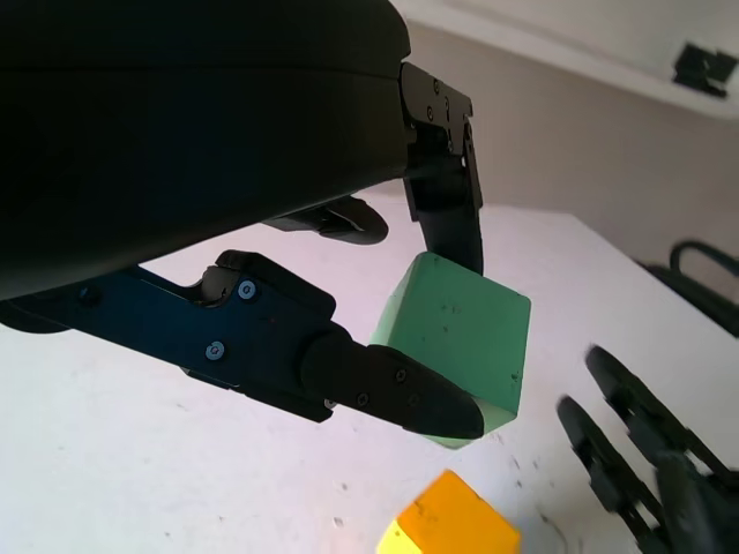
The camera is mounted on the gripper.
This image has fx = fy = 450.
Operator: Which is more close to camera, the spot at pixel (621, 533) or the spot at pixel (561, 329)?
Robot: The spot at pixel (621, 533) is closer.
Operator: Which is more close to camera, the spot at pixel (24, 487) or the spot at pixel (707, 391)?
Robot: The spot at pixel (24, 487) is closer.
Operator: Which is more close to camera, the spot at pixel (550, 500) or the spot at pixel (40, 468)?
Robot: The spot at pixel (40, 468) is closer.
